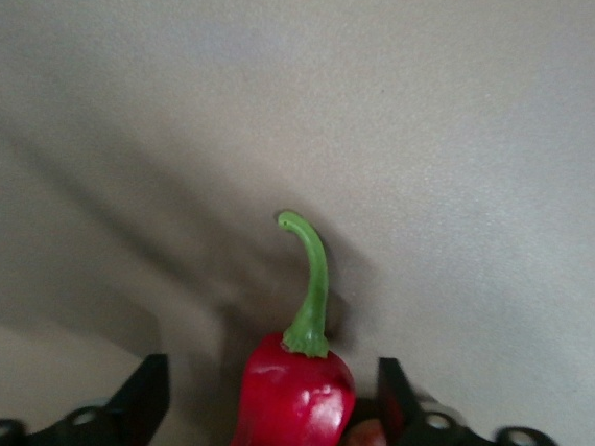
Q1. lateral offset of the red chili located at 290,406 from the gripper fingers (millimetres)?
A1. right by 8mm

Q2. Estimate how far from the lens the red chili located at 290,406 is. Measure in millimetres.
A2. about 134mm

